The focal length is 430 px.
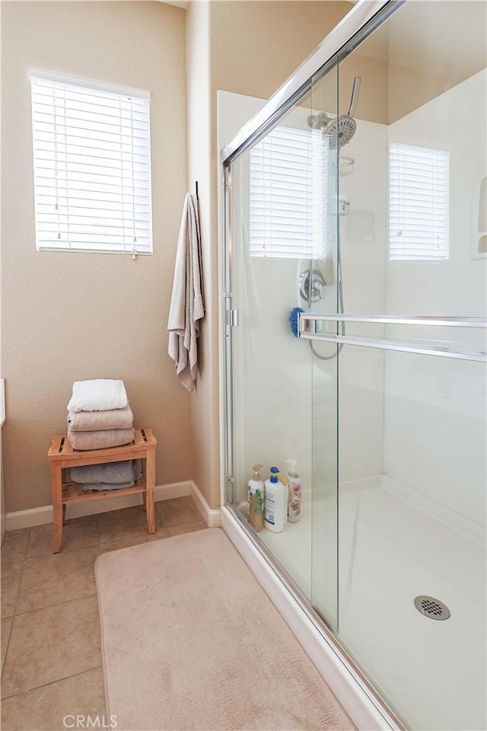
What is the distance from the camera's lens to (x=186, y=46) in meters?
2.25

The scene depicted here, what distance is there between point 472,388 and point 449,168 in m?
0.74

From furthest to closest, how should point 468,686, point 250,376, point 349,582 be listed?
point 250,376 > point 349,582 > point 468,686

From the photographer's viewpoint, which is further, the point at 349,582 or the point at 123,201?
the point at 123,201

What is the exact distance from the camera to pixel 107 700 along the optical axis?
1220 mm

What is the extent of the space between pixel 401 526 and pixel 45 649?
1312mm

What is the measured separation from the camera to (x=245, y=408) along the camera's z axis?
2.04 m

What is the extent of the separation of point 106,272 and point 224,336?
720 mm

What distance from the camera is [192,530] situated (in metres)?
2.14

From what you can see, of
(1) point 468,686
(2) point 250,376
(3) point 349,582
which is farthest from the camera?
(2) point 250,376

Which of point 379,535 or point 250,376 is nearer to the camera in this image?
point 379,535

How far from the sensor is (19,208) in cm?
204

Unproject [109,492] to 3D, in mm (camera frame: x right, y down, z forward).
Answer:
(-642, 606, 2053)

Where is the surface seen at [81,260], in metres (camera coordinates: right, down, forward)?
(-0.82, -0.53, 2.18)

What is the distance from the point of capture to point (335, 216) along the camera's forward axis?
54.2 inches

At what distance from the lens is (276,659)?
134cm

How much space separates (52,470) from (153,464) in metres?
0.44

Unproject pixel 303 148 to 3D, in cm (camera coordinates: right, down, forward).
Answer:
(21, -77, 152)

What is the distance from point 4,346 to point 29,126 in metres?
1.05

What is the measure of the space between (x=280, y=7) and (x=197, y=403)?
2.00 m

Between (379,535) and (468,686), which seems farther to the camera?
(379,535)

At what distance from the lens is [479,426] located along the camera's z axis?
150cm

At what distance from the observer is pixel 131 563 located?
1861mm
